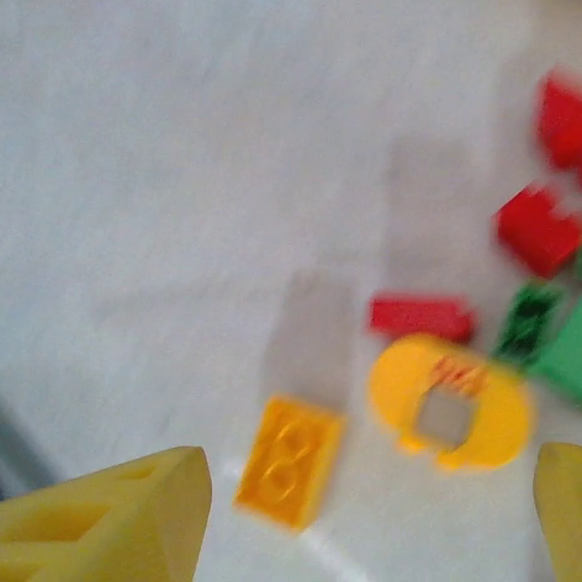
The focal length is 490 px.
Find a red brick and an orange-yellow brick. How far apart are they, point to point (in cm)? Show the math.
Red brick: at (423, 317), depth ≈ 19.2 cm
Orange-yellow brick: at (291, 461), depth ≈ 19.9 cm
Difference in the image plane ≈ 8.0 cm
Depth difference = 19.9 - 19.2 = 0.7 cm
Straight-line distance = sqrt(difference in the image plane^2 + depth difference^2) = sqrt(8.0^2 + 0.7^2) = 8.0 cm
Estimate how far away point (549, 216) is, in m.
0.19
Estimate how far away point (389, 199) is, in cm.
24.1
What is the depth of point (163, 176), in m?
0.28
